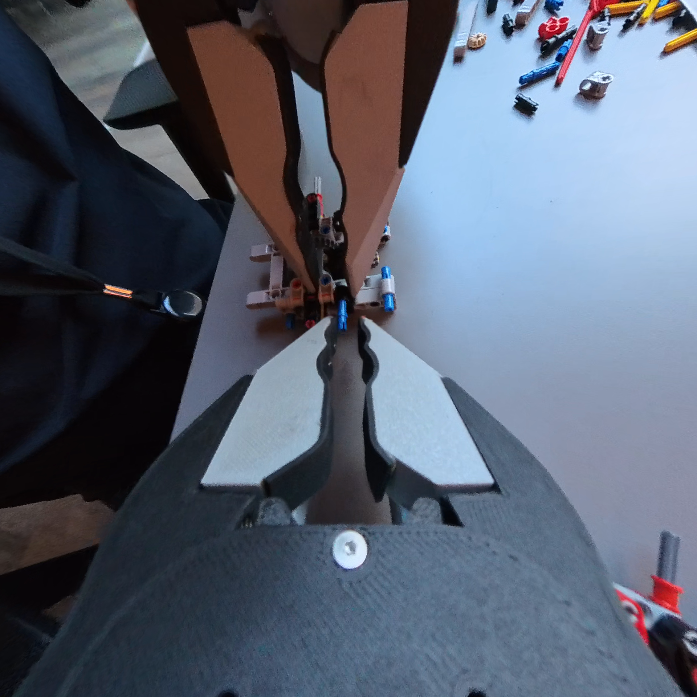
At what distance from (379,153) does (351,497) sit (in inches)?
5.76

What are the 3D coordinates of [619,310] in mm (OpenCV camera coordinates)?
(129, -18, 139)

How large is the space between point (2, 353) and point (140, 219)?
0.134 meters

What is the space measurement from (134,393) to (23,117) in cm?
18.9

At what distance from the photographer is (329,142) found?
0.103 metres

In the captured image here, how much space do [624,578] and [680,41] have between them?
28.8 cm

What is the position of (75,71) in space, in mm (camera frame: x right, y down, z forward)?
(-1941, -1970, 2081)

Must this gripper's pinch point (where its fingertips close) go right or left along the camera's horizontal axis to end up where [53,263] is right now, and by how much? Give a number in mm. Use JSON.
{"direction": "left", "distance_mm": 176}

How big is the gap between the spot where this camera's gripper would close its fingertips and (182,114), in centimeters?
36.6

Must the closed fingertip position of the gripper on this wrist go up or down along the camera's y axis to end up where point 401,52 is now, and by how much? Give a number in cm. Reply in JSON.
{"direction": "up", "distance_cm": 7.4}

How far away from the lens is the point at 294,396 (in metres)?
0.087

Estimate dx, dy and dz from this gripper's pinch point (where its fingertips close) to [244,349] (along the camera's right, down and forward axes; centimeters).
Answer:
(-6.5, 1.5, 3.0)

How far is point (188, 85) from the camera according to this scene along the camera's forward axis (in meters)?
0.097

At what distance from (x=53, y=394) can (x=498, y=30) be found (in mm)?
411

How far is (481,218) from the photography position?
0.565 feet

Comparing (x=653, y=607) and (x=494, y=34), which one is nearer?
(x=653, y=607)

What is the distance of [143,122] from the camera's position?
348mm

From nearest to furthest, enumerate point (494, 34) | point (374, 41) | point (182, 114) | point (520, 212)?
point (374, 41) → point (520, 212) → point (494, 34) → point (182, 114)

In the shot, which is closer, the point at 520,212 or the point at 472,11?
the point at 520,212

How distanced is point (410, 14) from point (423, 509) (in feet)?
0.418

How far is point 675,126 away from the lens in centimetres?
16.0

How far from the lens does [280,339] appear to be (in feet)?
0.589

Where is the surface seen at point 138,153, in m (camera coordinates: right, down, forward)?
(-1.074, -0.996, 1.495)

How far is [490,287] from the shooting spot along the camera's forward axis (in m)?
0.158

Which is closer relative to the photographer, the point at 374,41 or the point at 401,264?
the point at 374,41

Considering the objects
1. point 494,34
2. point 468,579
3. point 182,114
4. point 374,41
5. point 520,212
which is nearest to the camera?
point 468,579

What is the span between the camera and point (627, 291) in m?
0.140
